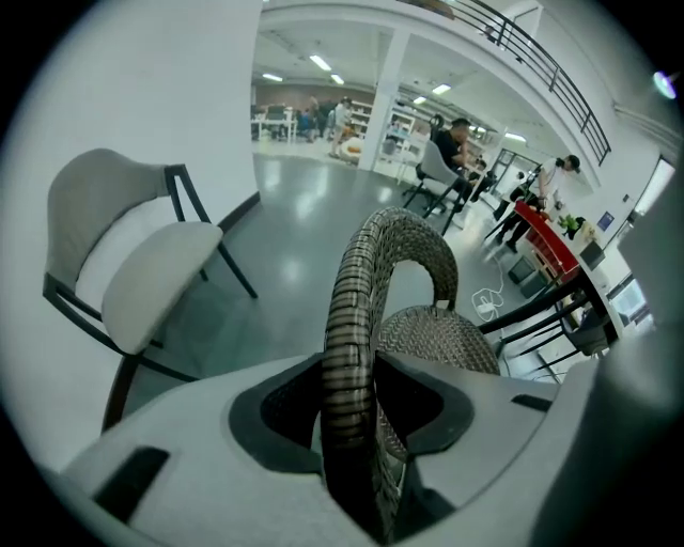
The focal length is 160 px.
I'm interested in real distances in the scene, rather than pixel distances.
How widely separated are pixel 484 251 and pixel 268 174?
293.8 centimetres

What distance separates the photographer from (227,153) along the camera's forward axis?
742 millimetres

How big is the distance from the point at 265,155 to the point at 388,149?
2.285 meters

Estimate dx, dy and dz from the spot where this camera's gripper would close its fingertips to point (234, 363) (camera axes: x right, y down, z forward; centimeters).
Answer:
(-47.7, 32.5, 43.4)

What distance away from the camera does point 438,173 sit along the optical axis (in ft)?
3.624

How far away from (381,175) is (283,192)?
1840 millimetres

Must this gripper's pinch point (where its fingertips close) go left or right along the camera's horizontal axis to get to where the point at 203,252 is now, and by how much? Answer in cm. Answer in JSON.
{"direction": "left", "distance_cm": 40.9}

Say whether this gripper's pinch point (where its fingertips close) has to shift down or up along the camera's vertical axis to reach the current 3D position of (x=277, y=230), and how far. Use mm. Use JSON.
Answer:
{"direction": "up", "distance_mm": 370}

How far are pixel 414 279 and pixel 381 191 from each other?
1.468 meters

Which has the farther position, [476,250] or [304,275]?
[476,250]

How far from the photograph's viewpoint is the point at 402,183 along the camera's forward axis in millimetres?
2535

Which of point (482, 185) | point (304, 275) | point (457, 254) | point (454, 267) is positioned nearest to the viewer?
point (454, 267)

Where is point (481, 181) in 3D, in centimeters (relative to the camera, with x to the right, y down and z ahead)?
(266.8, -183.8, 240.2)

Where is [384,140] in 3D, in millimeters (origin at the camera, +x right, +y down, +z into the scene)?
(660, -2374, 2370)

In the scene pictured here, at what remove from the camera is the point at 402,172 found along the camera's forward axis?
7.885 ft

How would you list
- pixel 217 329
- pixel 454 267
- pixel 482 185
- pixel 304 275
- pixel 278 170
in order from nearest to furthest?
1. pixel 454 267
2. pixel 217 329
3. pixel 304 275
4. pixel 278 170
5. pixel 482 185

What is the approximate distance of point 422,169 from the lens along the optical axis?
4.025ft

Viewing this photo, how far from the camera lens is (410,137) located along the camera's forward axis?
6.658 feet

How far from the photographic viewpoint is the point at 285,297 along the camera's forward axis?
797mm

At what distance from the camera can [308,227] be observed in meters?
1.203

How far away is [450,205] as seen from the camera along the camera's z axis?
2219 mm

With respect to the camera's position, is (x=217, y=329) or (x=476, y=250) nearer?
(x=217, y=329)

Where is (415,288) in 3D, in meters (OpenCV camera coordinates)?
(0.460, 0.106, 1.043)

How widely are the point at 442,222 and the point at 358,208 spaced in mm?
1124

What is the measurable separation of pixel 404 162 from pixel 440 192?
164.1 cm

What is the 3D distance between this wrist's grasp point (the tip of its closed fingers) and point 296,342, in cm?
65.6
